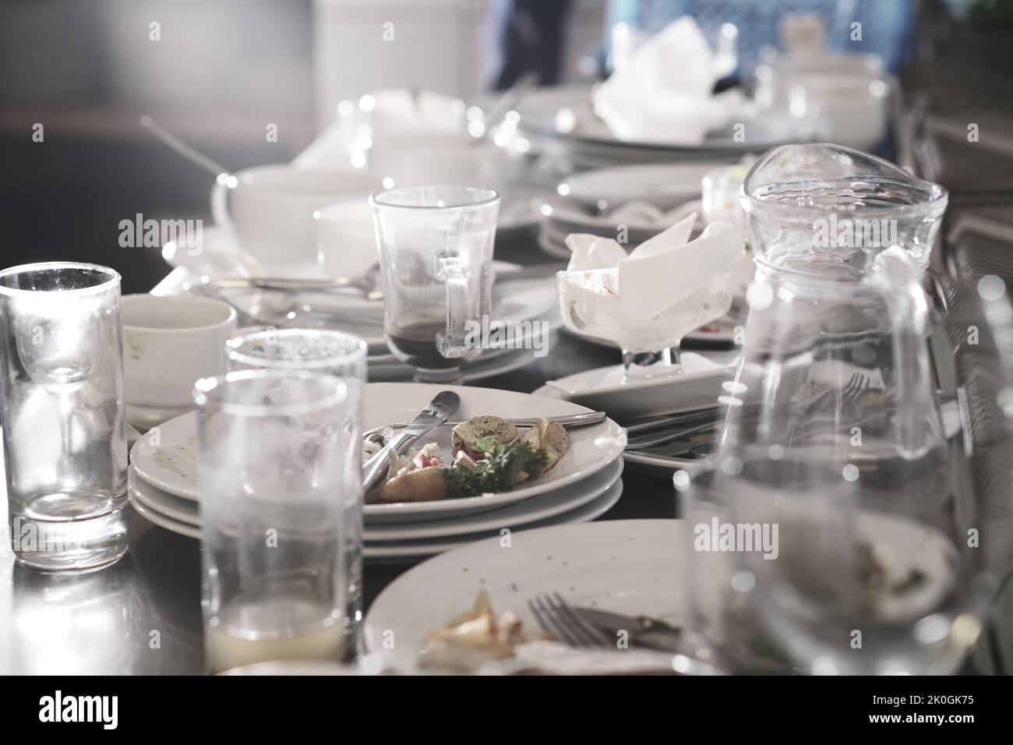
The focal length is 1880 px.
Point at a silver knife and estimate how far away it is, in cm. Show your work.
Position in the image: (517, 421)
Edge pixels: (363, 434), (608, 415)
Size in pixels = sqrt((608 - 363)^2 + (434 - 415)^2) = 246 px
Real size: about 13.3 cm
Depth = focal length * real size / size in pixels = 1880 * 13.3 / 246 = 101.6 cm
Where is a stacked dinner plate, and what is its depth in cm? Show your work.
Position in the image: (412, 521)
Edge pixels: (128, 481), (619, 472)
Size in pixels = sqrt((619 - 128)^2 + (481 - 472)^2) = 491 px
Real size: about 24.7 cm
Depth = focal length * real size / size in pixels = 1880 * 24.7 / 491 = 94.6 cm
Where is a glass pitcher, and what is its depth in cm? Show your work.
Position in the image: (834, 440)
Edge pixels: (830, 671), (838, 148)
Size in pixels = sqrt((838 - 830)^2 + (671 - 148)^2) = 523 px
Real size: about 23.2 cm
Depth = focal length * real size / size in pixels = 1880 * 23.2 / 523 = 83.4 cm
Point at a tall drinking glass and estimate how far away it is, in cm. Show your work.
Position in the image: (353, 377)
Edge pixels: (298, 329), (353, 647)
Size in pixels = sqrt((353 - 298)^2 + (647 - 329)^2) = 323 px
Real size: about 14.4 cm
Depth = focal length * real size / size in pixels = 1880 * 14.4 / 323 = 83.8 cm
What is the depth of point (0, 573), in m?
0.901
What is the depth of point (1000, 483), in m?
1.001
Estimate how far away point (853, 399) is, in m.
0.883
